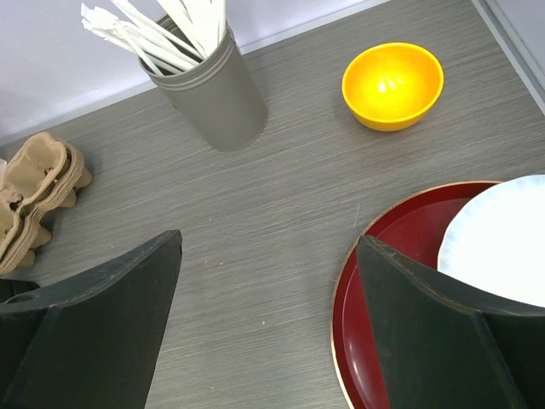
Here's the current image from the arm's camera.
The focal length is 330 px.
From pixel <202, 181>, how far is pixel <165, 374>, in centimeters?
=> ~25.0 cm
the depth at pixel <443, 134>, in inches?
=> 15.9 in, roughly.
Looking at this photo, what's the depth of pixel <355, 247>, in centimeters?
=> I'd estimate 36.1 cm.
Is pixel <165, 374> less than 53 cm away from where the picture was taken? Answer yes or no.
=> Yes
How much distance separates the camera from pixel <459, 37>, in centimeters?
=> Around 44.6 cm.
